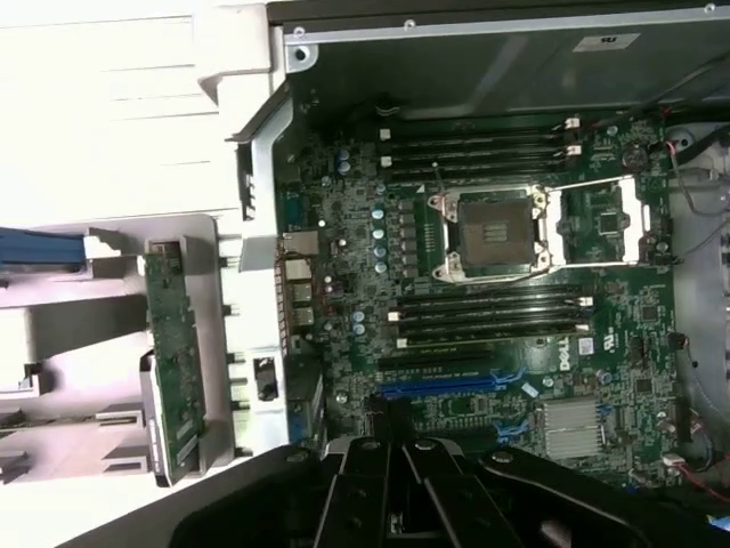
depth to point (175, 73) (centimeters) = 36.0
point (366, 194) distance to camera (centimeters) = 34.8
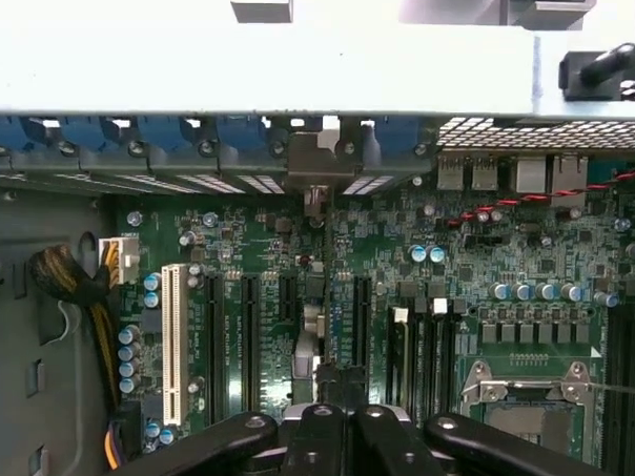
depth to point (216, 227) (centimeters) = 22.7
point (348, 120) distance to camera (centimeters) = 11.7
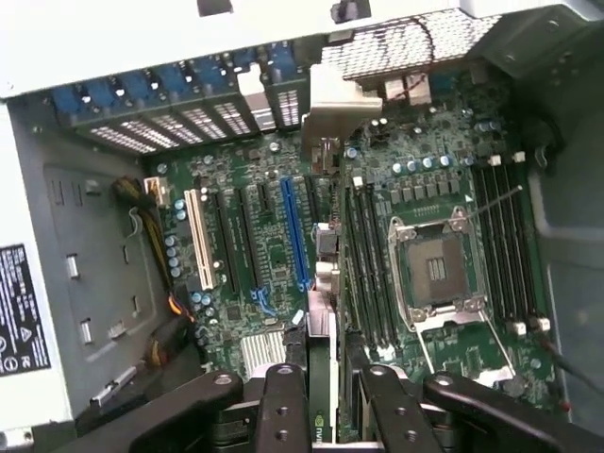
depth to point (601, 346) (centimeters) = 26.9
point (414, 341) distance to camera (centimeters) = 32.5
